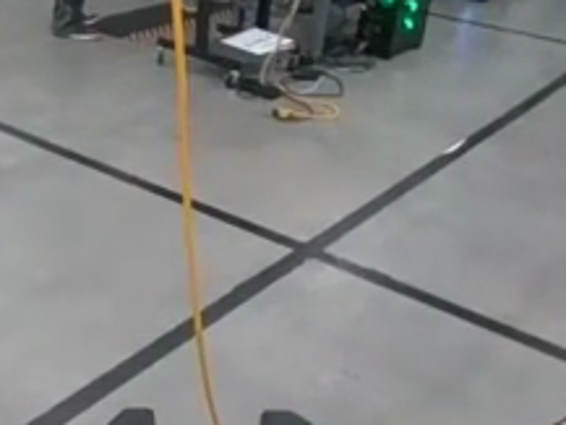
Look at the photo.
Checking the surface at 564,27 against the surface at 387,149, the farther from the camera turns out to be the surface at 564,27.
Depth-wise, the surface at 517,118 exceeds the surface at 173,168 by 3.4ft.
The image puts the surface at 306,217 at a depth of 11.0ft.
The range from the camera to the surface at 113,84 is 14.7ft.
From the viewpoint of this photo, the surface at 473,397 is 8.1ft away.
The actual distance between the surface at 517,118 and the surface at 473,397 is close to 8.0ft.
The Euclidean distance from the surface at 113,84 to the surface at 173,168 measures 3.6ft.
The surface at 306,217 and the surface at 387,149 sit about 2.8ft from each other.
